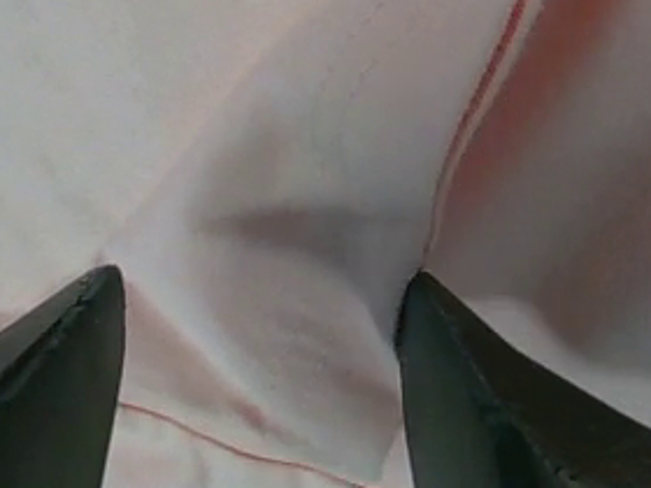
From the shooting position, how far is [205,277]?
0.17m

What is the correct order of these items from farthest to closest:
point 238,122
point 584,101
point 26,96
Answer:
point 26,96
point 238,122
point 584,101

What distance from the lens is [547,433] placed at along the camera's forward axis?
3.28 inches

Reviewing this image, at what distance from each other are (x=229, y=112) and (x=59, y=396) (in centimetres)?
7.0

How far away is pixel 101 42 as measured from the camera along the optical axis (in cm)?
17.1

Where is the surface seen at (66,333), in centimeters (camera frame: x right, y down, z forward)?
(-3.2, 1.1, 11.3)

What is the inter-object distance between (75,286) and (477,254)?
6.7 centimetres

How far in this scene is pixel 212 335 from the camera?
0.18m

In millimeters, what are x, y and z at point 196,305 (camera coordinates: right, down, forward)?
(-25, 12, 177)

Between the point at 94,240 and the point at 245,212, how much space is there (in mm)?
46

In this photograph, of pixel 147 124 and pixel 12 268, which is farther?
pixel 12 268

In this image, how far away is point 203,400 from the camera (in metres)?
0.19

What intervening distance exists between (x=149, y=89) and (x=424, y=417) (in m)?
0.09

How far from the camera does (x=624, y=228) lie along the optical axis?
0.480ft

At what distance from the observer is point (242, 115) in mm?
160

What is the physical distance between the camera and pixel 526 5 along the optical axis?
13.3cm

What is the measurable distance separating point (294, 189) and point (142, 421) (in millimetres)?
82

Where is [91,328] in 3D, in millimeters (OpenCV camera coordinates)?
(-32, 12, 126)

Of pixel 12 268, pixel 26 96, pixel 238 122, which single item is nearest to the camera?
pixel 238 122

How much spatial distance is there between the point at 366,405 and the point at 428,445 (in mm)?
58

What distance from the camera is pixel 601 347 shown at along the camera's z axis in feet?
0.52

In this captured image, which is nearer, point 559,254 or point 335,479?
point 559,254
